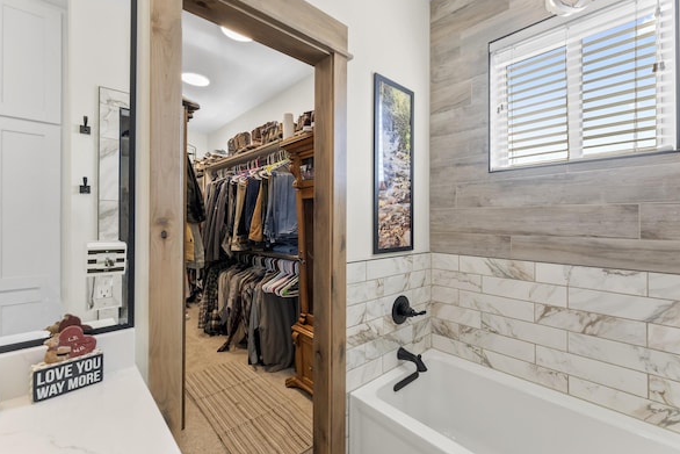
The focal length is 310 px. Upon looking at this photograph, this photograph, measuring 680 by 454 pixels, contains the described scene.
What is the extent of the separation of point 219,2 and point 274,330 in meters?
2.24

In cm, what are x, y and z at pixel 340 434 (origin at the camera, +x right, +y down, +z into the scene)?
(1, 95, 145)

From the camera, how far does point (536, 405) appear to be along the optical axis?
4.75 feet

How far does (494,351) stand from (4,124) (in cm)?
209

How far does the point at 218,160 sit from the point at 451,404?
341cm

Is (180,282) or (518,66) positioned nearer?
(180,282)

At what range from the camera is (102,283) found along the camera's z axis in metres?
0.88

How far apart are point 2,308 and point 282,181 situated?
1.90m

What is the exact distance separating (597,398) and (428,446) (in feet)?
2.71

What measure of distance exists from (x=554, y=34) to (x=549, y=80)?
214 mm

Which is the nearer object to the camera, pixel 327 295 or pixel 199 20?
pixel 327 295

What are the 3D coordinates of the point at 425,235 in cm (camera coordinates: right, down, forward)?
(53, 5, 191)

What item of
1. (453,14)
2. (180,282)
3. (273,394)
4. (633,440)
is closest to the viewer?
(180,282)

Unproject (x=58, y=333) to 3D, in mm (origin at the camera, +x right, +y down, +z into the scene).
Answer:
(-723, 273, 821)

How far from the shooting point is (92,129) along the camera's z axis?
2.87 feet

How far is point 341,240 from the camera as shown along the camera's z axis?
1.43 meters

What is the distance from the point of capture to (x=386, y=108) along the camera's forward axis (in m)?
1.63

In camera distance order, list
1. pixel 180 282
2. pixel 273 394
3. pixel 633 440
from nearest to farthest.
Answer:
pixel 180 282 → pixel 633 440 → pixel 273 394

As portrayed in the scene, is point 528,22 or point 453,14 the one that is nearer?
point 528,22

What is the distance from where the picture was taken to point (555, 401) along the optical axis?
4.61ft

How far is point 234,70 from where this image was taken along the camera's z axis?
2.75 m

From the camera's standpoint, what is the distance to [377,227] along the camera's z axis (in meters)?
1.60

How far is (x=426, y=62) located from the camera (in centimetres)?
187
